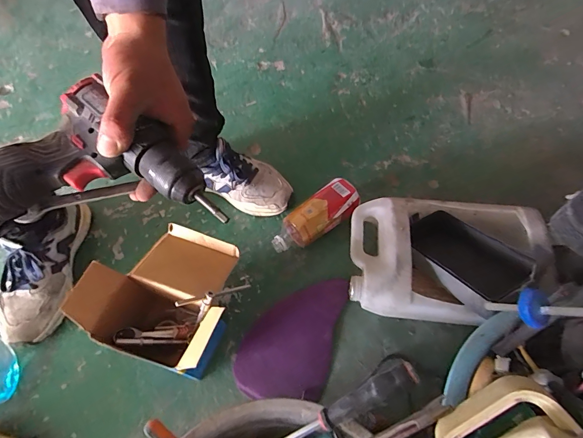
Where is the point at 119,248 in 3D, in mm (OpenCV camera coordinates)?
(-333, 56, 656)

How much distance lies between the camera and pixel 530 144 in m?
0.751

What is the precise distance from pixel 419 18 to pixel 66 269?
1.167 m

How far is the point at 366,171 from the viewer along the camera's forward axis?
730 millimetres

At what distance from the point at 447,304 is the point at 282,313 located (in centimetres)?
25.8

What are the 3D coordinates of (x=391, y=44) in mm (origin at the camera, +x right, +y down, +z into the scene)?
(293, -508, 980)

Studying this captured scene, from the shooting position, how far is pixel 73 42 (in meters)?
1.066

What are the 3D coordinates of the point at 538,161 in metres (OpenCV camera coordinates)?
(0.528, -0.123, 0.717)

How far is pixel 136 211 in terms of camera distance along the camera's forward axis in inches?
27.79

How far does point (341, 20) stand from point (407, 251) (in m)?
0.861

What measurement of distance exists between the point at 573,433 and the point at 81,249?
0.754m

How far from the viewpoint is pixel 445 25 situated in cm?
100.7

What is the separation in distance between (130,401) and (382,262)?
1.438ft

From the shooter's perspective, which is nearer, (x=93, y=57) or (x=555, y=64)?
(x=555, y=64)

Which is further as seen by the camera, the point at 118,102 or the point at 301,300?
the point at 301,300

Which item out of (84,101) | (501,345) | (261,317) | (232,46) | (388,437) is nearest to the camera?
(84,101)

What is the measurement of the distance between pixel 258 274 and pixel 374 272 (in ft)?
0.689

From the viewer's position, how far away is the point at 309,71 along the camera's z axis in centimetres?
92.7

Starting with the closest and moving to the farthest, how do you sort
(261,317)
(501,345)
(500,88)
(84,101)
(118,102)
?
(118,102) < (84,101) < (501,345) < (261,317) < (500,88)

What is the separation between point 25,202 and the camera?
0.294m

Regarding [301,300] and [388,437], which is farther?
[301,300]

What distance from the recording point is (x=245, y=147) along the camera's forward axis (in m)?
0.796

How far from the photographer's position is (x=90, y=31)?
43.09 inches
